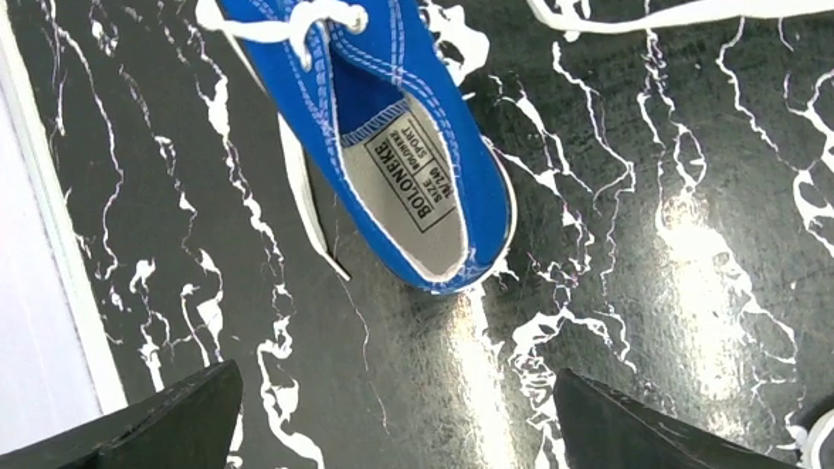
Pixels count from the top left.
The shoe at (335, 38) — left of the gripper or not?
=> yes
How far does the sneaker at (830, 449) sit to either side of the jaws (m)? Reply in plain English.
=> Lining my fingers up with the sneaker at (830, 449) takes a sideways move of 0.190 meters right.
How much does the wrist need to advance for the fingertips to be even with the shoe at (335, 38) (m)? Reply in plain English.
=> The along-axis distance from the fingertips to the shoe at (335, 38) works out to 0.124 meters.
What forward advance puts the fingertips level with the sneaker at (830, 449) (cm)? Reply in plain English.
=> Looking down the gripper's axis, the fingertips are behind the sneaker at (830, 449) by 2.8 centimeters.
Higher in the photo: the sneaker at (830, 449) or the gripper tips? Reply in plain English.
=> In the photo, the gripper tips appear higher than the sneaker at (830, 449).
